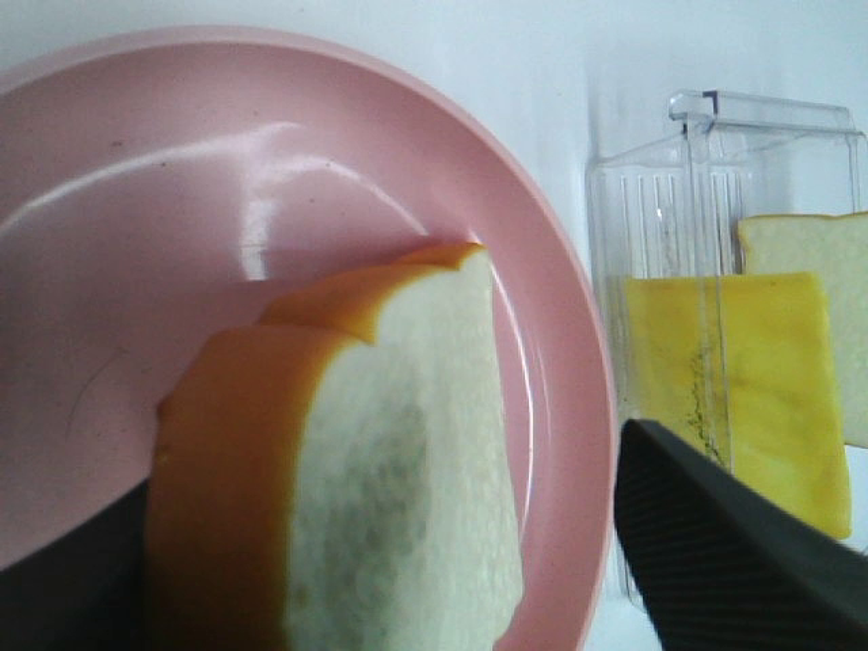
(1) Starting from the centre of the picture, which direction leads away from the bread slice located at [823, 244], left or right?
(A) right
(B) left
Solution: B
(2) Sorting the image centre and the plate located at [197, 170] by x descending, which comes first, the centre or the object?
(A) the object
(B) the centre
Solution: B
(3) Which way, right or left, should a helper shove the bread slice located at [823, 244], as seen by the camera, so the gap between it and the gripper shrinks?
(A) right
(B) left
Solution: B
